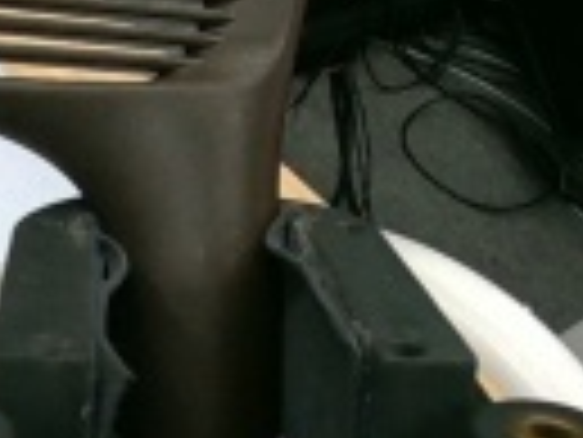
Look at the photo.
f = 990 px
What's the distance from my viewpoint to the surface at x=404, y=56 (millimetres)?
1816 millimetres.
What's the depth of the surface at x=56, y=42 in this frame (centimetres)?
9.2 centimetres.
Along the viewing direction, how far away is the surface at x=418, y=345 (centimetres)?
7.5 centimetres.
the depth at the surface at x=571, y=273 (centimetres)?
152.7 centimetres.
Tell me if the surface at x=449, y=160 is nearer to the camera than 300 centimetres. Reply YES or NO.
YES.
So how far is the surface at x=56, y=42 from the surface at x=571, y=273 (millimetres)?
1498 millimetres.
